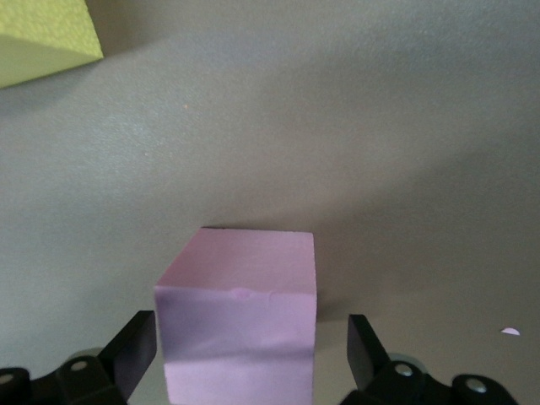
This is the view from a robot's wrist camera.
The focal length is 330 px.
the pink block vs the yellow cube gripper proximity = the pink block
